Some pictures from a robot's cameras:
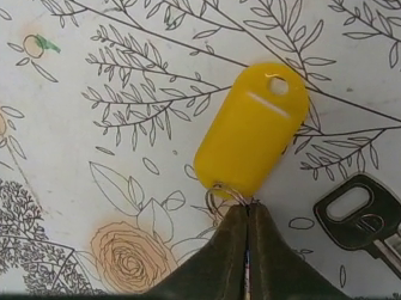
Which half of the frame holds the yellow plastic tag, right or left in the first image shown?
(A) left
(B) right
(B)
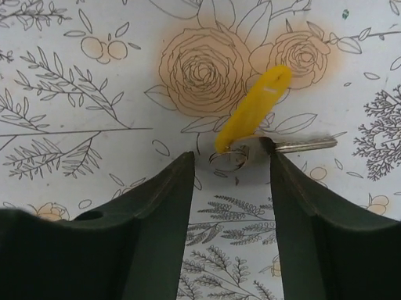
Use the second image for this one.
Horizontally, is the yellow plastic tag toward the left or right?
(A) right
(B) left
(A)
